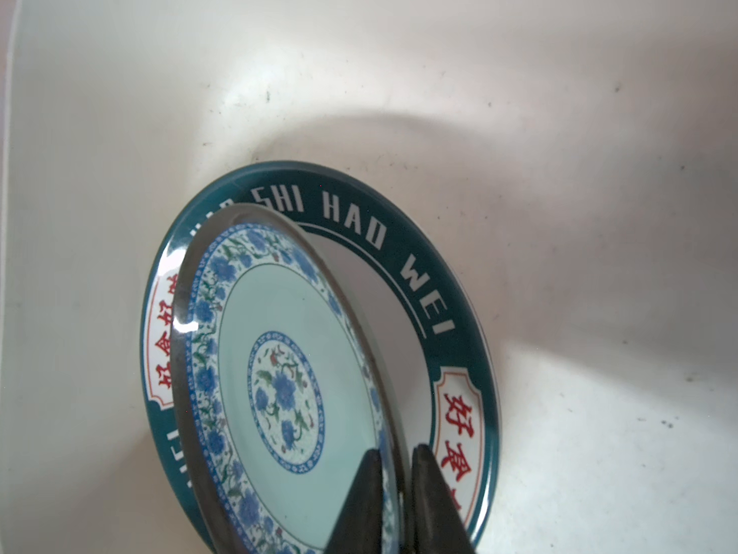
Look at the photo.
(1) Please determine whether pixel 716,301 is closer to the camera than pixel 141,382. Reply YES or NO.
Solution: YES.
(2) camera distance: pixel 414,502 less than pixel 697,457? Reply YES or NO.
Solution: YES.
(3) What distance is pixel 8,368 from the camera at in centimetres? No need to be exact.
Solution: 15 centimetres.
